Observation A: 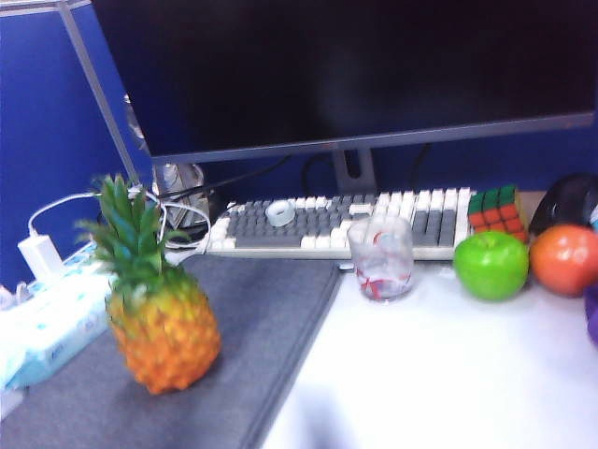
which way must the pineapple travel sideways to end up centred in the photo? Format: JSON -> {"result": "right"}
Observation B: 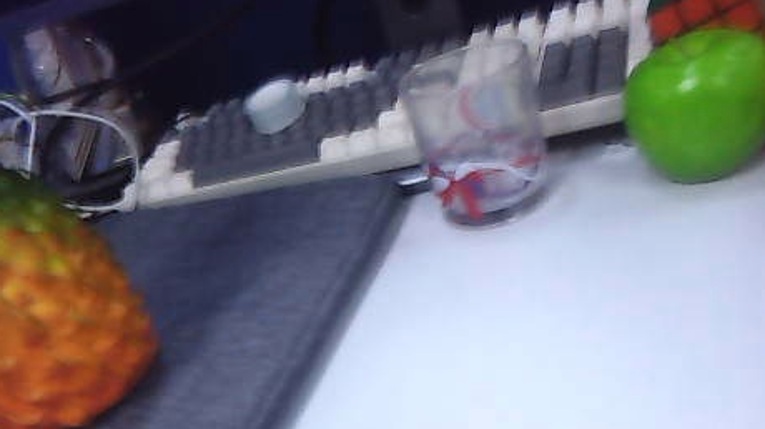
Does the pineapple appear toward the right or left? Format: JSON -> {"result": "left"}
